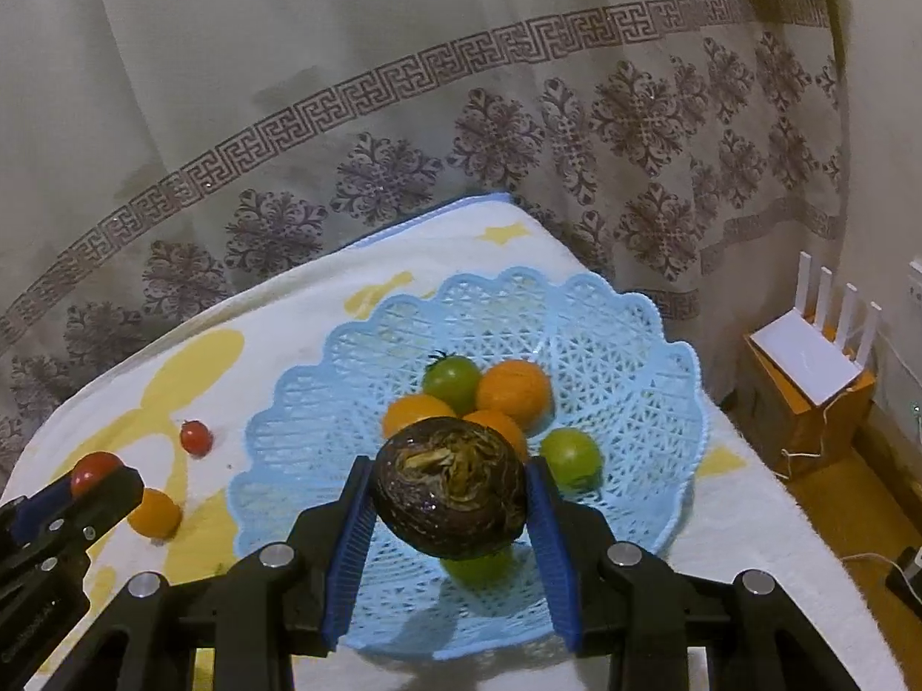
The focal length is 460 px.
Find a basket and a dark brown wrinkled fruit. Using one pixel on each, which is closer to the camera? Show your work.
Basket: at (637, 345), depth ~ 20.5 cm
Dark brown wrinkled fruit: at (449, 489), depth ~ 10.4 cm
Compare the depths: 10.4 < 20.5
Closer: dark brown wrinkled fruit
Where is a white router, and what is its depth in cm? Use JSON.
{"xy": [815, 360], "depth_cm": 66.4}
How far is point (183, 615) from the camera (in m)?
0.064
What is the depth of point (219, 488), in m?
0.292
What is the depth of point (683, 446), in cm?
15.0
